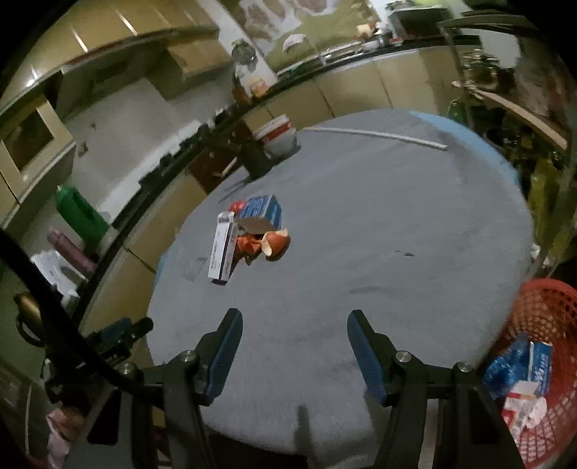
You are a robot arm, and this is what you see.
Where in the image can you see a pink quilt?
Not in view.
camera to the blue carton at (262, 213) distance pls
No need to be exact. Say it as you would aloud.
Three hundred sixty-eight millimetres.
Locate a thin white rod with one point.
(379, 135)
